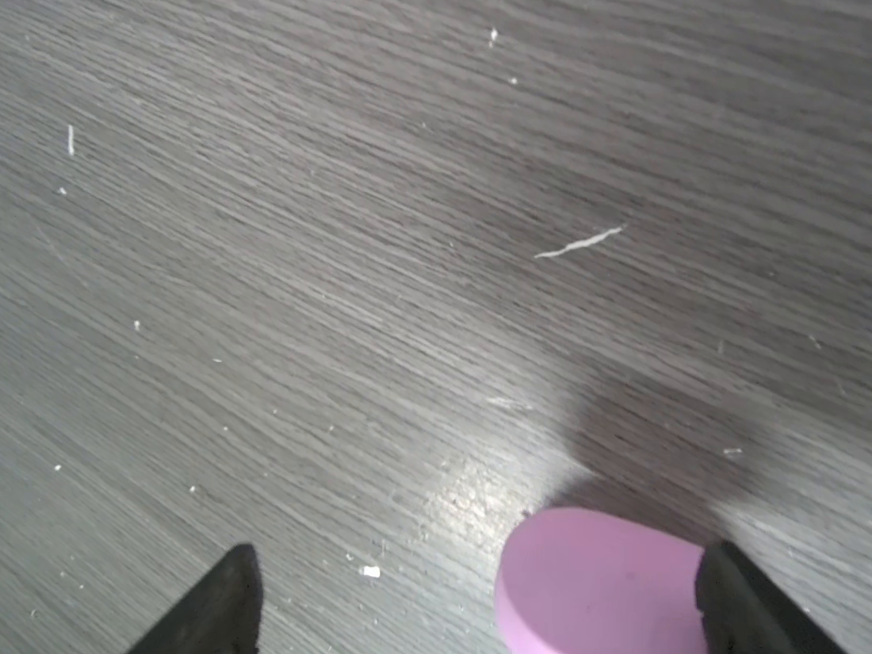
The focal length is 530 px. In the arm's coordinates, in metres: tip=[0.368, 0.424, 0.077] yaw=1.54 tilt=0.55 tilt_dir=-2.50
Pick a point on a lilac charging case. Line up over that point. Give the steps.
Lilac charging case: at (600, 625)
Spot straight below the gripper: (554, 453)
Gap right in the image ≈ 0.019 m
Gap up in the image ≈ -0.018 m
Image right, in the arm's axes = (cos(yaw), sin(yaw)) = (cos(1.54), sin(1.54)) = (0.031, 1.000)
Image up, in the arm's axes = (-sin(yaw), cos(yaw)) = (-1.000, 0.031)
Move = gap right × image right + gap up × image up = 0.019 × (0.031, 1.000) + (-0.018) × (-1.000, 0.031) = (0.019, 0.018) m
Target = tip + move = (0.368, 0.424) + (0.019, 0.018) = (0.387, 0.442) m
Distance to move = √(0.019² + 0.018²) = 0.026 m
Lined up before moving (within 0.02 m)? 0.026 ≥ 0.02, so no
